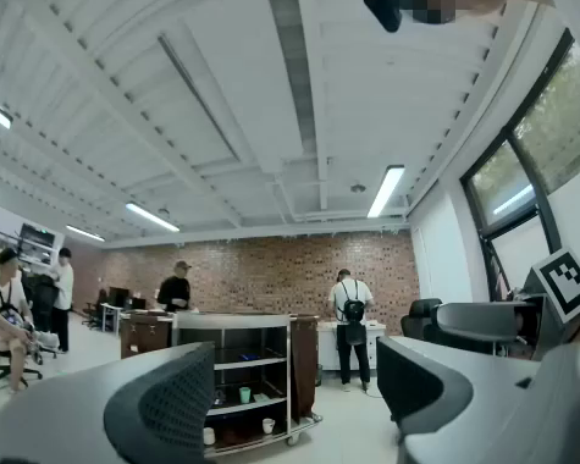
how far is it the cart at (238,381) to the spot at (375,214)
Approximately 9.5 feet.

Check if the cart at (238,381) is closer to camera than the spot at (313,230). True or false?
true

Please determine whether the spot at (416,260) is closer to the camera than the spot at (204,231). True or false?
true

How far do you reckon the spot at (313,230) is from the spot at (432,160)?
About 7.7 feet.

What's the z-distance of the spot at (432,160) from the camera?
7.1 feet.

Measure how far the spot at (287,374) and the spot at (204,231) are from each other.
Roughly 12.3 feet.

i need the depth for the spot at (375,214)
That's 9.3 feet.

